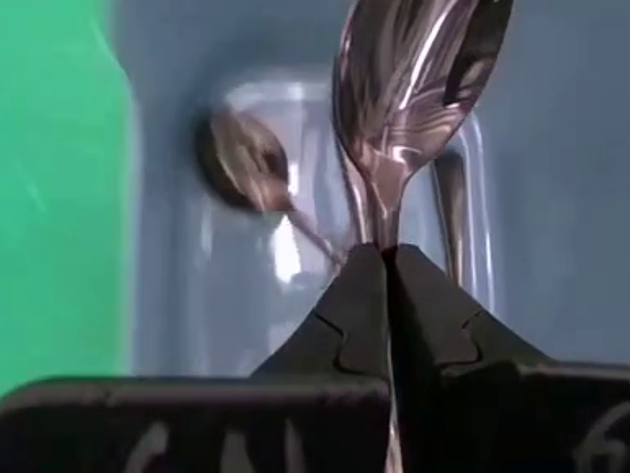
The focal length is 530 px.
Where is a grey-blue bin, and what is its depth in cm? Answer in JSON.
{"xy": [609, 211], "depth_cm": 20.6}
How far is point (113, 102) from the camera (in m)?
0.249
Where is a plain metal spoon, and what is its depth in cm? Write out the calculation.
Pixel: (429, 31)
Opposite edges: (345, 27), (484, 84)
Size in the image = √((484 - 345)² + (84 - 27)²) = 150 px
True size ≈ 3.1 cm
Depth = focal length · true size / size in the image = 530 · 3.1 / 150 = 11.0 cm
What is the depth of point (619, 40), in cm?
18.8
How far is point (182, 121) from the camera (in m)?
0.221
